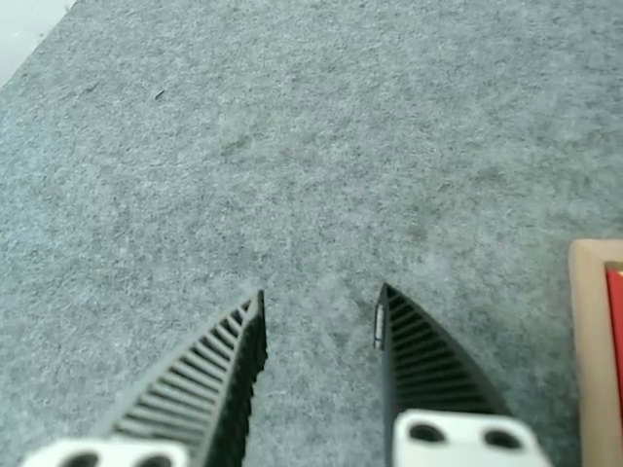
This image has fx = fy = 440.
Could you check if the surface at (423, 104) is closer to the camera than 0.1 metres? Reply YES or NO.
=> NO
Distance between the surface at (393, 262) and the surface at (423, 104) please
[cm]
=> Close to 8.9 centimetres.
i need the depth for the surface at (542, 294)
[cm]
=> Depth: 16.0 centimetres.
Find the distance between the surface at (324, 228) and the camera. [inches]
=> Estimated at 8.0 inches.
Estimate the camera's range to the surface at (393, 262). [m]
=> The camera is 0.184 metres from the surface at (393, 262).
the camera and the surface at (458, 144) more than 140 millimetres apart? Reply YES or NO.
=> YES
